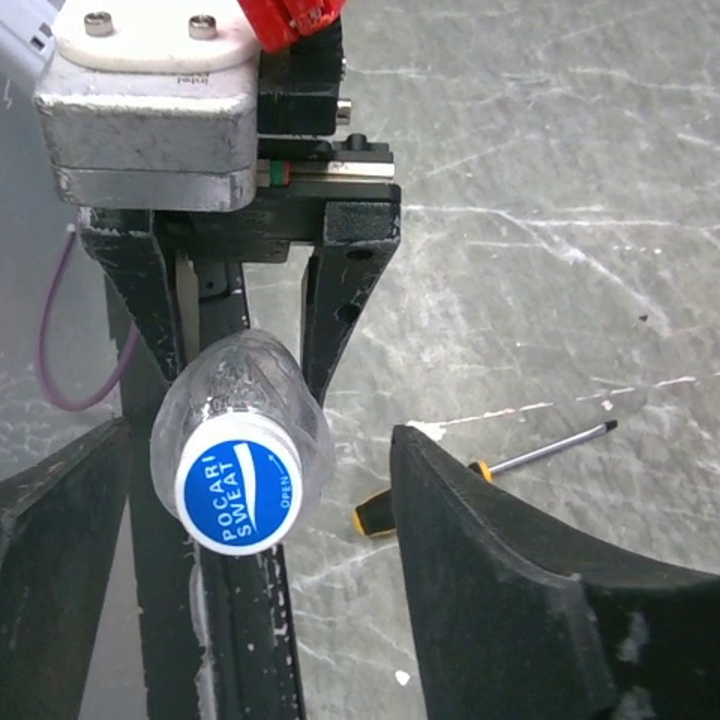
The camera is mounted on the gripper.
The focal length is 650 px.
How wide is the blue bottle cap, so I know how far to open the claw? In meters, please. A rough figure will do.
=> Around 0.03 m
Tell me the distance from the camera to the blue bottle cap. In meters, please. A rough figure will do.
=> Around 0.14 m
